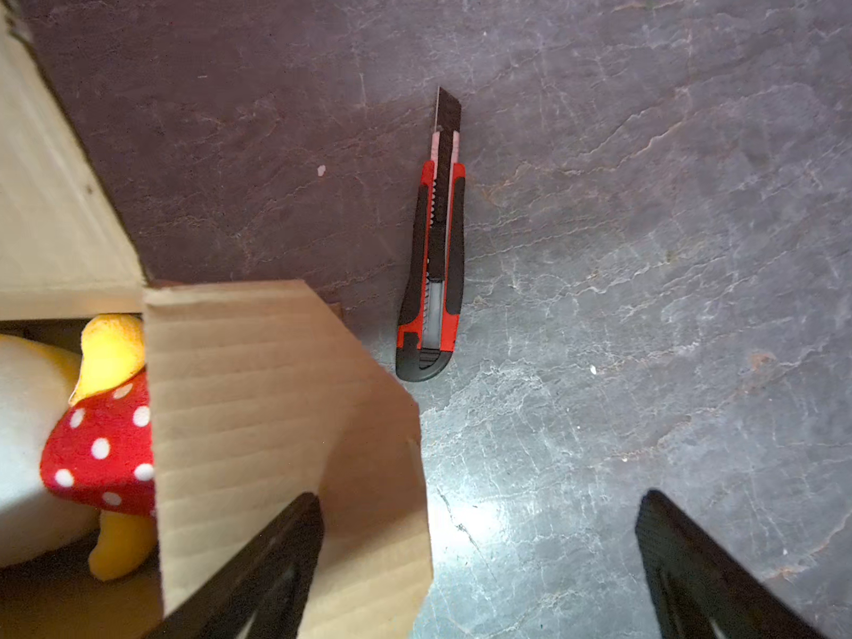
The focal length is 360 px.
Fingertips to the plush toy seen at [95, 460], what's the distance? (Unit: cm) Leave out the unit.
18

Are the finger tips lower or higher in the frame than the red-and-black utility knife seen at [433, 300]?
lower

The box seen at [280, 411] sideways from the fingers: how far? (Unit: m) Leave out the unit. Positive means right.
-0.05

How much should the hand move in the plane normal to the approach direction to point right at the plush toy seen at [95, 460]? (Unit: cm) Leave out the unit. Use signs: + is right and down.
[-17, 4]

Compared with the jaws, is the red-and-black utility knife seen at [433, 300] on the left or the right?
left

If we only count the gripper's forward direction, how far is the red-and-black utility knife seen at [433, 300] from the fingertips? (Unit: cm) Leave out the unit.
16

